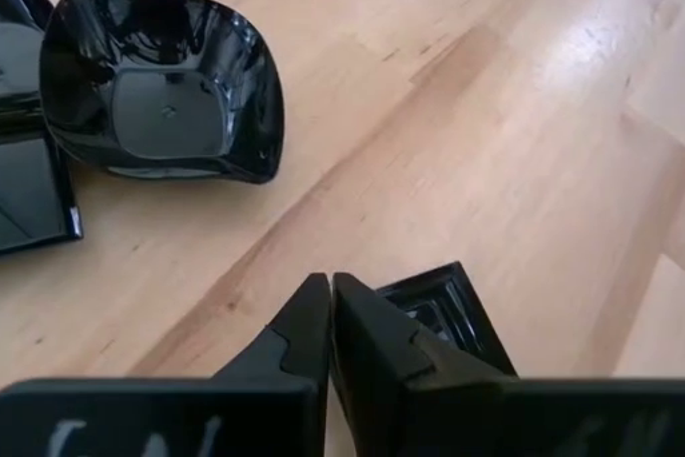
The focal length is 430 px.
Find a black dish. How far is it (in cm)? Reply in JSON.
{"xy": [163, 98], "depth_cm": 18.0}
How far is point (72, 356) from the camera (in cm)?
13.6
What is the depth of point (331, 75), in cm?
20.8
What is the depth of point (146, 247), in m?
0.156
